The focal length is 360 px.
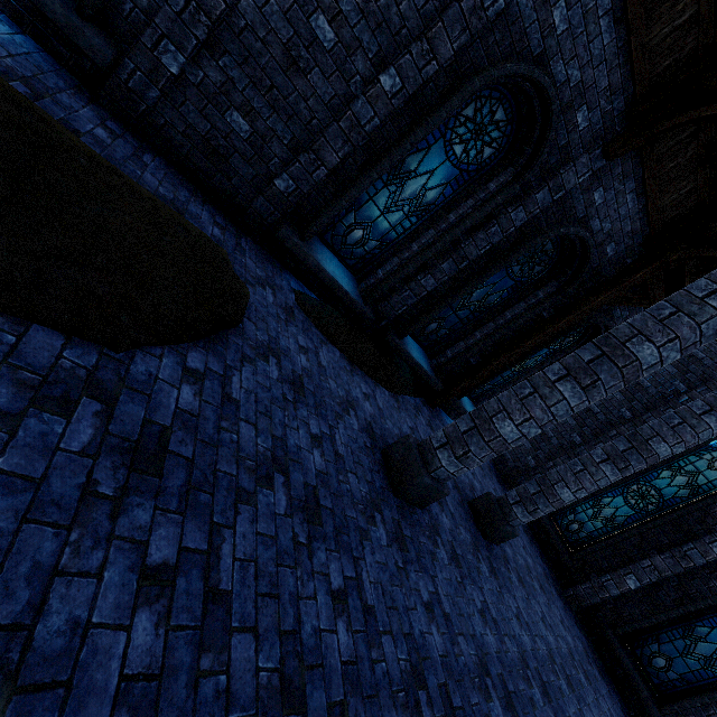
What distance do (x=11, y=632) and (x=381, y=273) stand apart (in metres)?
6.22

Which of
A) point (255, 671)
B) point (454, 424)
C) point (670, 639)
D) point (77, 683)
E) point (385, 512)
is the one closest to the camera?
point (77, 683)

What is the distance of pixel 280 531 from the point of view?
2715 mm

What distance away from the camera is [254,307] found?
4.49 metres

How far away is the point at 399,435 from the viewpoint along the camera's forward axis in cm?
611

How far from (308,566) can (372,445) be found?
7.66 ft

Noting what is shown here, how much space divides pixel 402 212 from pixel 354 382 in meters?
3.21

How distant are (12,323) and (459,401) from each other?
9024 millimetres

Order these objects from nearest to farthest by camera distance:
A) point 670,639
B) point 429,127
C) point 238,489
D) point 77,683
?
point 77,683 < point 238,489 < point 429,127 < point 670,639

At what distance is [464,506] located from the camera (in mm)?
6734

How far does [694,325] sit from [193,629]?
494 cm

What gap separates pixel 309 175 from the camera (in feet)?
17.4

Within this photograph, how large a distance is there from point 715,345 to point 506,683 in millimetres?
10868

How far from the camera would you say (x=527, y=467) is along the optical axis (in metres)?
11.3

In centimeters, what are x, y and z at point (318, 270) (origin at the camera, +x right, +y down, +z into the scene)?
(-67, -148, 602)

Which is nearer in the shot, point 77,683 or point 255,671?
point 77,683

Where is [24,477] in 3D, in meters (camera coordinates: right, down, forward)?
(-1.54, 0.55, 1.65)

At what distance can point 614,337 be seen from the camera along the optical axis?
13.2 feet

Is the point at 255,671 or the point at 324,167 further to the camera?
the point at 324,167

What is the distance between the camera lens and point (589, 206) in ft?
22.0

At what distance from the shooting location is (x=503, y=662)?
4.41 meters

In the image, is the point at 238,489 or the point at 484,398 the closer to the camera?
the point at 238,489

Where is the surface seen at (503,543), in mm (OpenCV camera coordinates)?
(3011, 3849, 7441)
